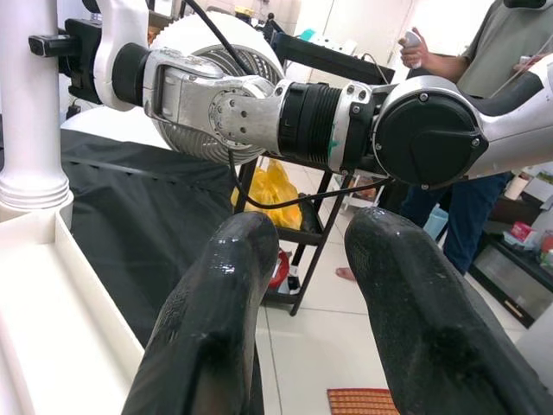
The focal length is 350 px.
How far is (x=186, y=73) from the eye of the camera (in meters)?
0.264

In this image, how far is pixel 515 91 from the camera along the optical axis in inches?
9.54

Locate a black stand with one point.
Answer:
(301, 233)

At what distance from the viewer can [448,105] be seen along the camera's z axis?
0.715 ft

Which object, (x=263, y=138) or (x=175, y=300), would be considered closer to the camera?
(x=175, y=300)

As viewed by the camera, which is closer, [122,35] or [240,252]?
[240,252]

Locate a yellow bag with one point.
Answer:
[263, 195]

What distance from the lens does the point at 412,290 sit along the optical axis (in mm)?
65

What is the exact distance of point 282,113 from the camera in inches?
9.91

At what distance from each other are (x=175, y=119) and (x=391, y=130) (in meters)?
0.164

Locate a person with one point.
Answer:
[505, 54]

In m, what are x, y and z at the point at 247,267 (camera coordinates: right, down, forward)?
(-0.006, 0.012, 0.071)

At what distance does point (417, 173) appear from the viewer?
0.794 feet

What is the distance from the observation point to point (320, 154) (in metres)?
0.257

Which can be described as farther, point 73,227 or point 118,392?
point 73,227

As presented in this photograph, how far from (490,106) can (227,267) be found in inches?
9.99

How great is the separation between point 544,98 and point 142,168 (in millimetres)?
459

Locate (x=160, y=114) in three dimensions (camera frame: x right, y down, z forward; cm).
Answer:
(-9.6, -7.7, 27.9)

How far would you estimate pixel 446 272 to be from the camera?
6.6 cm
